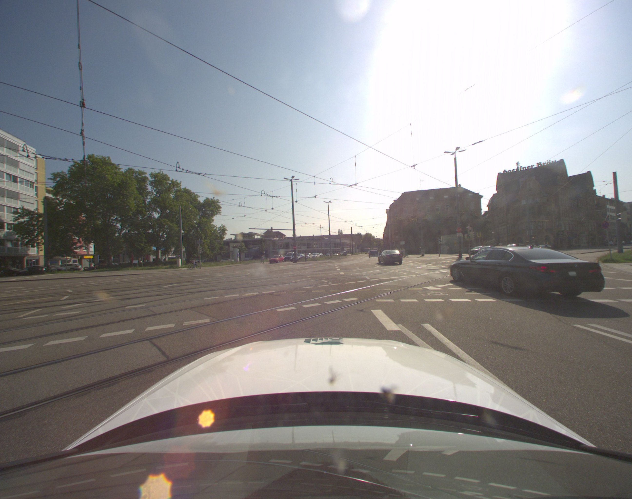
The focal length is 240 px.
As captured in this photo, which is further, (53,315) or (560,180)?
(560,180)

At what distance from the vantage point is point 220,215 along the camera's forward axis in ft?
207

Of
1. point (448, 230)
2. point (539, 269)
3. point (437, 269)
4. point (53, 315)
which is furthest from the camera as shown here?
point (448, 230)

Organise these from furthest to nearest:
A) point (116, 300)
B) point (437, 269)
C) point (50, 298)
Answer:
point (437, 269), point (50, 298), point (116, 300)

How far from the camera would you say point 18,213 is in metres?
35.4

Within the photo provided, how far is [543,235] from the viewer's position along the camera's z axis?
62043 mm

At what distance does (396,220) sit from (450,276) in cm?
5493

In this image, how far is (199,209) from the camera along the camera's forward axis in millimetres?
59206

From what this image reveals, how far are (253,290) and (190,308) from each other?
10.5 feet

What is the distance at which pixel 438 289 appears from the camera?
8.37m

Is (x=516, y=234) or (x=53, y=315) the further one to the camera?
(x=516, y=234)

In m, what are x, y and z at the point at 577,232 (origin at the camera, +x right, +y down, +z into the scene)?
(79.67, -4.93, 73.44)

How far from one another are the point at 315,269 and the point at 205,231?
44249 millimetres

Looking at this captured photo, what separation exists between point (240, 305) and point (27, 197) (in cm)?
6220

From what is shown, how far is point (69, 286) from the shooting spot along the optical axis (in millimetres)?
15937

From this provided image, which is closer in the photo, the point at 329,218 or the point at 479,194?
the point at 329,218

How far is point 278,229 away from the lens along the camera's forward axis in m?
39.3

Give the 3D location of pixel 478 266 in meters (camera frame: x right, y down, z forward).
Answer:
(5.72, 0.67, 8.59)

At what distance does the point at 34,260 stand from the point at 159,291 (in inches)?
2283

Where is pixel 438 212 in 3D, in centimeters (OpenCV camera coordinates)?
(3518, -1060, 7047)

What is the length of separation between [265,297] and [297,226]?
31.2 meters

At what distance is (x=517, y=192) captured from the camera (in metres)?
77.5

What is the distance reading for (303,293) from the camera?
341 inches
